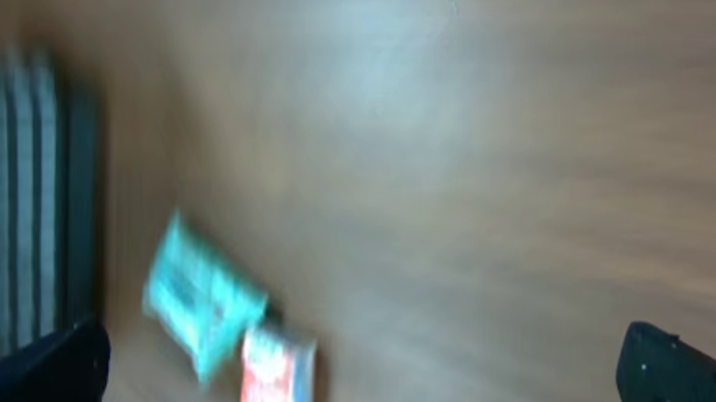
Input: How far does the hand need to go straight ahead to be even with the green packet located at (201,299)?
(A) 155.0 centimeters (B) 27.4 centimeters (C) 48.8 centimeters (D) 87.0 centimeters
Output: (B) 27.4 centimeters
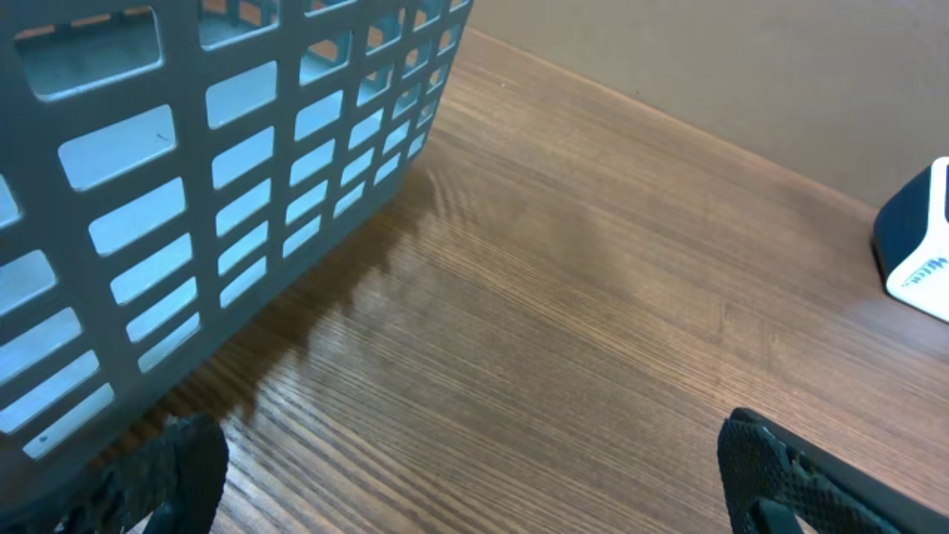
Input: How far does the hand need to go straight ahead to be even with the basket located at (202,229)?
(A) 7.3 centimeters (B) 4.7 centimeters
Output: (A) 7.3 centimeters
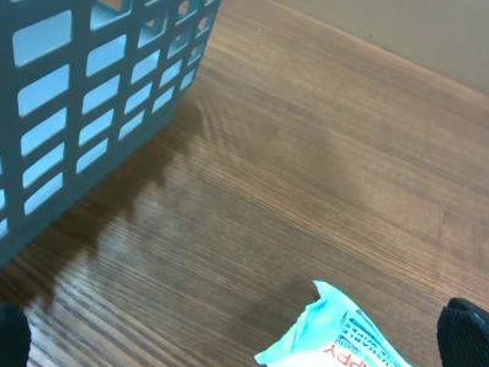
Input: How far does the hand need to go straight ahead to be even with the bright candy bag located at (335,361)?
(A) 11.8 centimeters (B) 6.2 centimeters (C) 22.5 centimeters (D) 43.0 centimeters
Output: (B) 6.2 centimeters
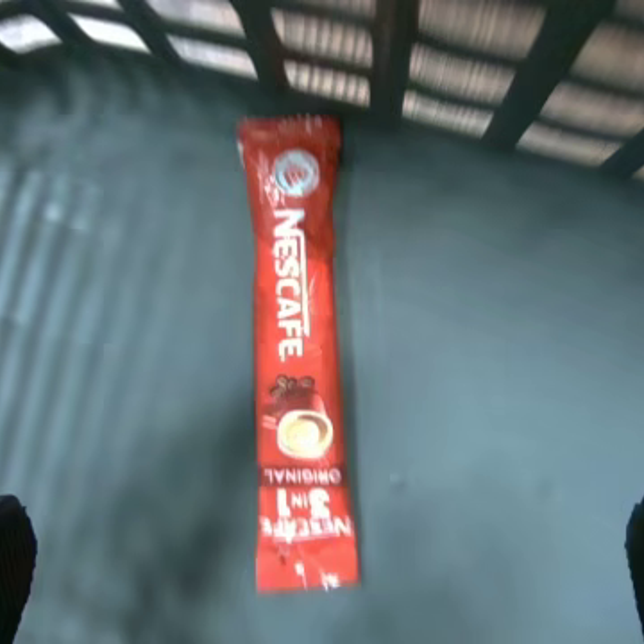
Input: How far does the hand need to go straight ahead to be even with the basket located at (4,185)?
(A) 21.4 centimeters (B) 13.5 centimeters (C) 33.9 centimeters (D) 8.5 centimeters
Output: (B) 13.5 centimeters
